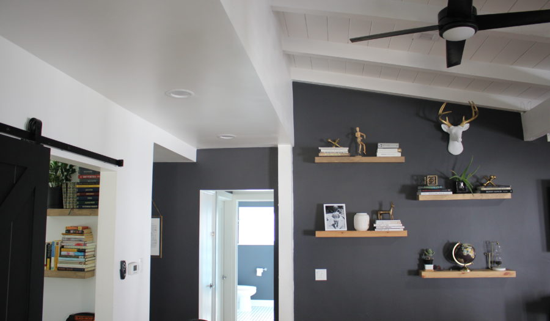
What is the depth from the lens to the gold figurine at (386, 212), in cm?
410.9
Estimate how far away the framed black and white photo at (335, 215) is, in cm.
414.5
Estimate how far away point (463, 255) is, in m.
3.932
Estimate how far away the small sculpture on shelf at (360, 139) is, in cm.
421.5
